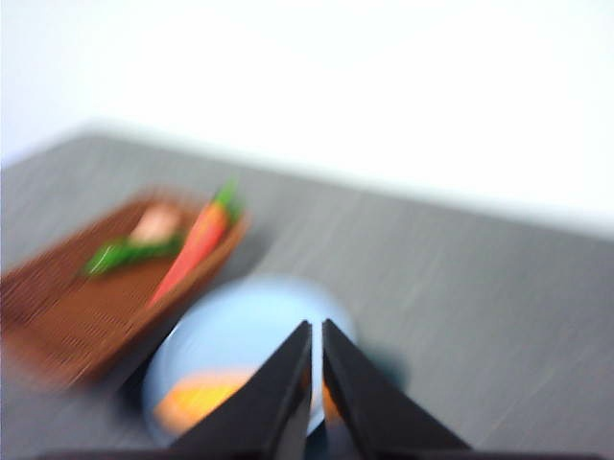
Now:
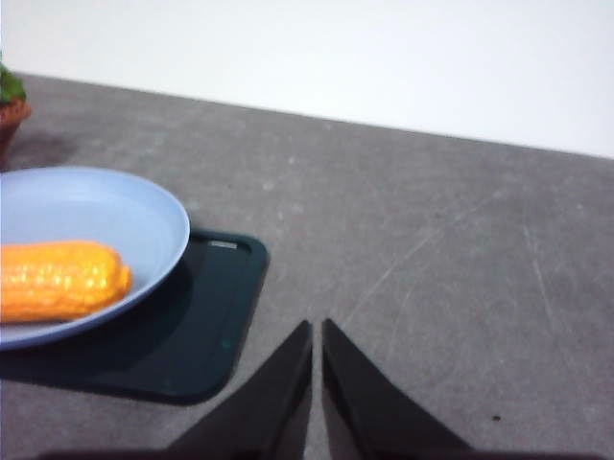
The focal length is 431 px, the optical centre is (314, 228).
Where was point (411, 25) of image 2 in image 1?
[567, 131]
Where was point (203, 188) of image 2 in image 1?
[363, 289]
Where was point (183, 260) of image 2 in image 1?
hidden
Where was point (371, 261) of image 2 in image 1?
[500, 387]
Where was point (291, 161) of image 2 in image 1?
[436, 260]
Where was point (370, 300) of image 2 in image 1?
[494, 430]
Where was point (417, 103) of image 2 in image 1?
[570, 198]
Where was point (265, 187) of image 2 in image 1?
[413, 291]
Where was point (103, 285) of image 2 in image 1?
hidden
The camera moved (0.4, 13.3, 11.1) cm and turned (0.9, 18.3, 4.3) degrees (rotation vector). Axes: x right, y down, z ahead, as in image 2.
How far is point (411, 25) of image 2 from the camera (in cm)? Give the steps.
Match in image 1: (567, 131)
Lens distortion: small
With the camera's turn undone = (567, 131) rotated by (-0.9, -18.3, -4.3) degrees = (400, 137)
Parallax in y = 137 - 25 = 112 px
Pixels from centre = 137 - 228 = -91 px
Depth = (focal length · move down - pixels from centre · move ahead) / parallax = (431 · 13.3 - (-91) · 11.1) / 112 = (5732.3 - (-1010.1)) / 112 = 6742.4 / 112 = 60.2 cm
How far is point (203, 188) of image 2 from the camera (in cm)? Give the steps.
Match in image 1: (363, 289)
Lens distortion: small
With the camera's turn undone = (363, 289) rotated by (-0.9, -18.3, -4.3) degrees = (229, 298)
Parallax in y = 298 - 188 = 110 px
Pixels from centre = 298 - 228 = 70 px
Depth = (focal length · move down - pixels from centre · move ahead) / parallax = (431 · 13.3 - 70 · 11.1) / 110 = (5732.3 - 777) / 110 = 4955.3 / 110 = 45.0 cm
